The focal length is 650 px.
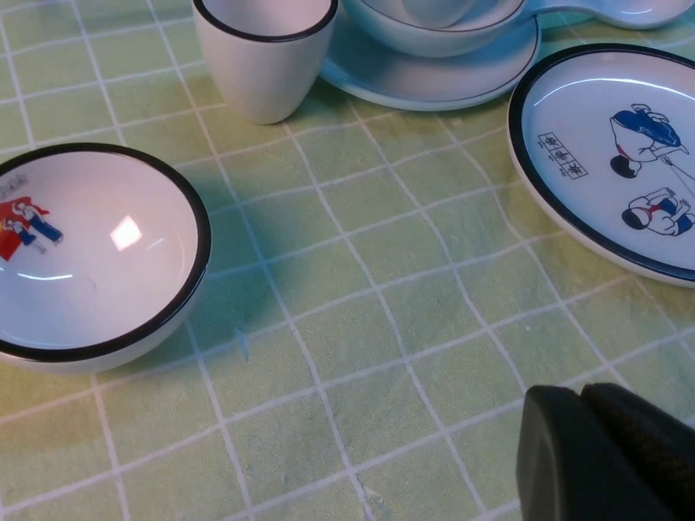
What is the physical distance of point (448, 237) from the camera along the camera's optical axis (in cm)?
36.1

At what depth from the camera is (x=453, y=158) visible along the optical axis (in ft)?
1.29

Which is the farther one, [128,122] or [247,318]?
[128,122]

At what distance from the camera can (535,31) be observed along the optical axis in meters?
0.45

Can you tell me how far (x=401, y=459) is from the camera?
292 mm

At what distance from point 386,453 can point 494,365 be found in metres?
0.07

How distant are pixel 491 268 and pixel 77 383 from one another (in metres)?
0.21

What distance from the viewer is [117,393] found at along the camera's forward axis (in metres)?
0.29

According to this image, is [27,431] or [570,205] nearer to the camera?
[27,431]

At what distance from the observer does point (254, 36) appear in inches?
12.69

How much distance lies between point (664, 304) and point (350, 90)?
0.701 ft

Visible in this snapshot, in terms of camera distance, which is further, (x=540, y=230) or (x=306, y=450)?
(x=540, y=230)

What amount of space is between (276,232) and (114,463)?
140 millimetres

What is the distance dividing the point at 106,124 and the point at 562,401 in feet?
1.11

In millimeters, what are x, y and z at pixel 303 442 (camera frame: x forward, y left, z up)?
(290, 20, -81)

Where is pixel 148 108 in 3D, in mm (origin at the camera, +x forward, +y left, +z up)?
(389, 119, 91)

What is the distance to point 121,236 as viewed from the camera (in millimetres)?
319

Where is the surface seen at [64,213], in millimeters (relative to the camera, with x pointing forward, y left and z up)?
(315, 138, 23)

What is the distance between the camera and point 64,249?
0.32m

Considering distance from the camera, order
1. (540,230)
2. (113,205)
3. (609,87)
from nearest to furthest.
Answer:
(113,205) → (540,230) → (609,87)

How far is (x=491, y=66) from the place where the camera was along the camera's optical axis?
1.409ft

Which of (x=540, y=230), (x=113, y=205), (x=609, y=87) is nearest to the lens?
(x=113, y=205)

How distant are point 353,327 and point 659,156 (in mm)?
230
